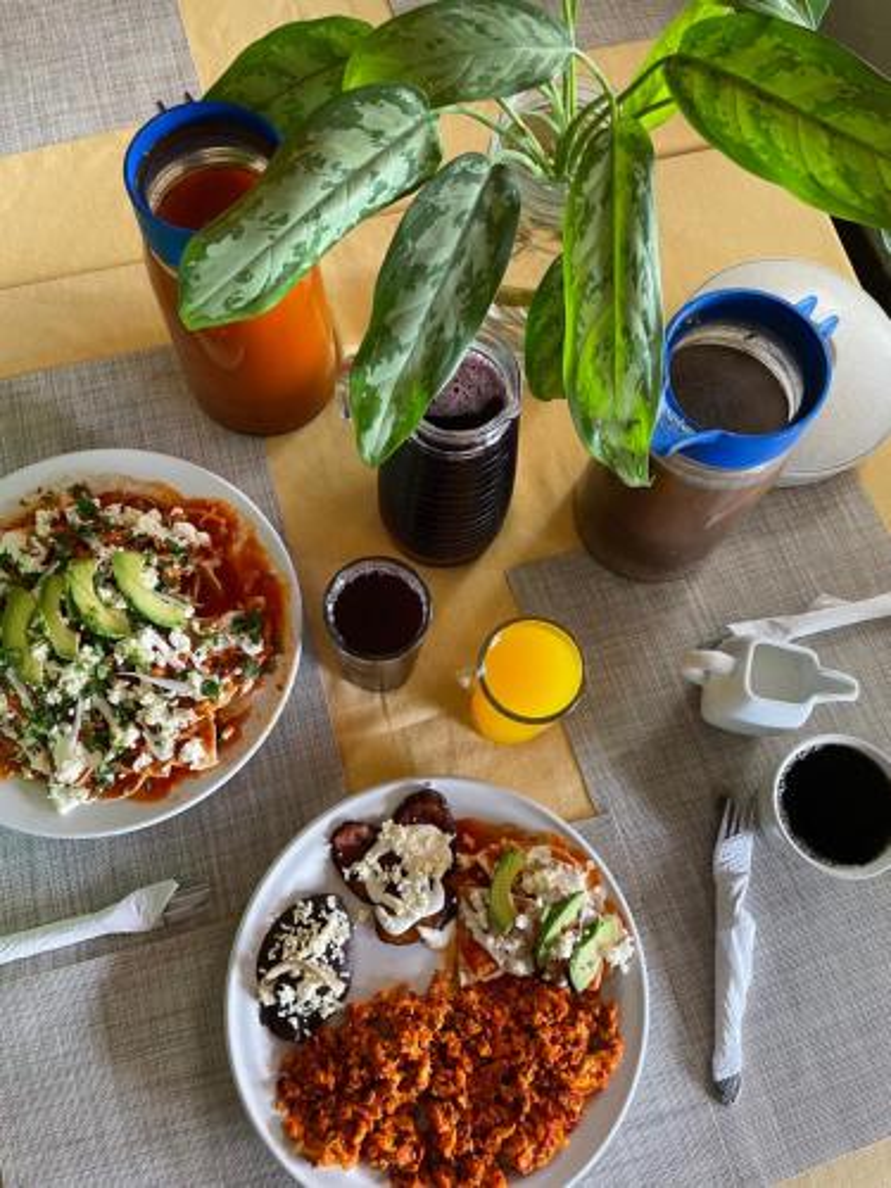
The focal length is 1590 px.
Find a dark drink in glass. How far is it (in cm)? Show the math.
Position in the image: (457, 462)
Endpoints: (421, 559), (502, 343)
Apparent size = √((502 − 421)² + (559 − 343)²) = 231 px
True size ≈ 14.9 cm
Depth = focal length × true size ÷ apparent size = 1590 × 14.9 ÷ 231 = 102.6 cm
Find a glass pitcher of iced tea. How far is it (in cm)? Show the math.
Position in the image: (250, 348)
Endpoints: (172, 108), (283, 431)
Apparent size = √((283 − 172)² + (431 − 108)²) = 342 px
True size ≈ 22.1 cm
Depth = focal length × true size ÷ apparent size = 1590 × 22.1 ÷ 342 = 102.7 cm
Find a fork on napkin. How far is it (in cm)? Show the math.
Position in the image: (732, 944)
Endpoints: (728, 1103), (735, 801)
Apparent size = √((735 − 728)² + (1103 − 801)²) = 302 px
True size ≈ 19.8 cm
Depth = focal length × true size ÷ apparent size = 1590 × 19.8 ÷ 302 = 104.2 cm
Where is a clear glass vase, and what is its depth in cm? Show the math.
Position in the image: (528, 234)
Endpoints: (516, 355), (545, 100)
Apparent size = √((545 − 516)² + (355 − 100)²) = 257 px
True size ≈ 17.2 cm
Depth = focal length × true size ÷ apparent size = 1590 × 17.2 ÷ 257 = 106.4 cm
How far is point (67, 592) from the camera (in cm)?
102.3
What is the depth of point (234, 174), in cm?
98.9
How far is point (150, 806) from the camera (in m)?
1.01
